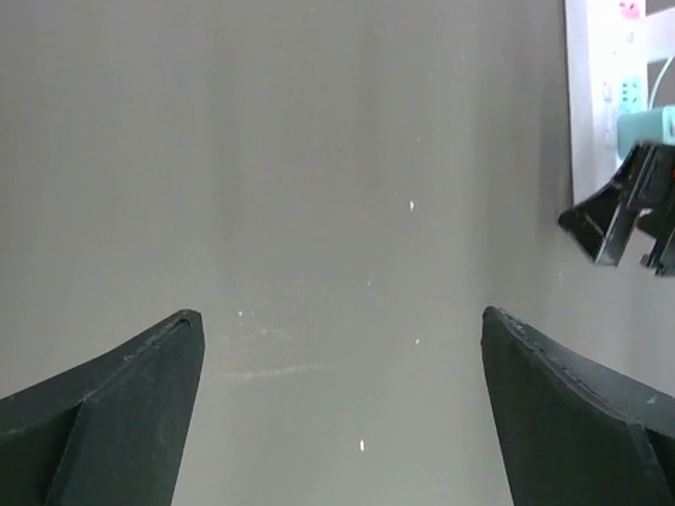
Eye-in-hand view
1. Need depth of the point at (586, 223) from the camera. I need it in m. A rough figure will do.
0.46 meters
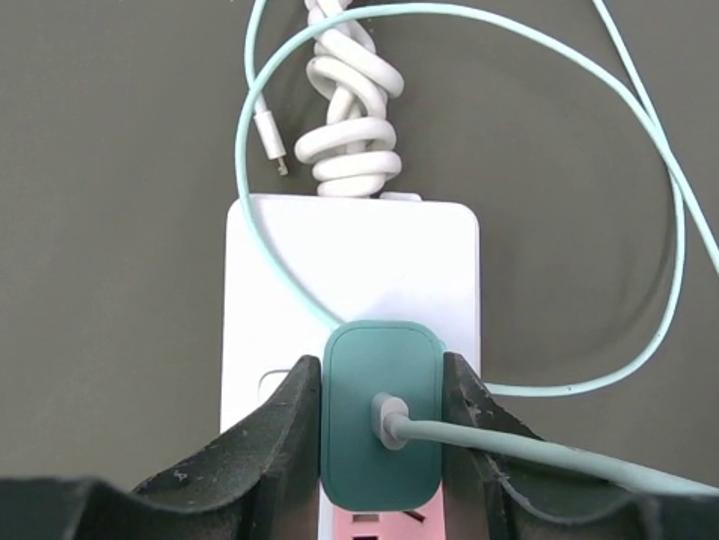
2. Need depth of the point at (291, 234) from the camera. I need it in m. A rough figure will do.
0.18 meters
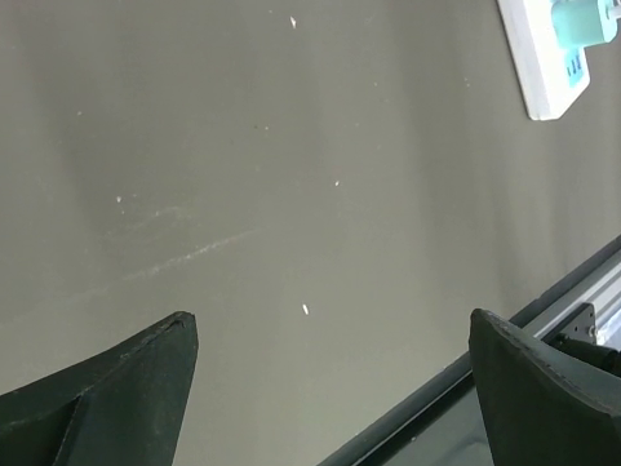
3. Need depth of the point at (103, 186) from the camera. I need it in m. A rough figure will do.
0.26 meters
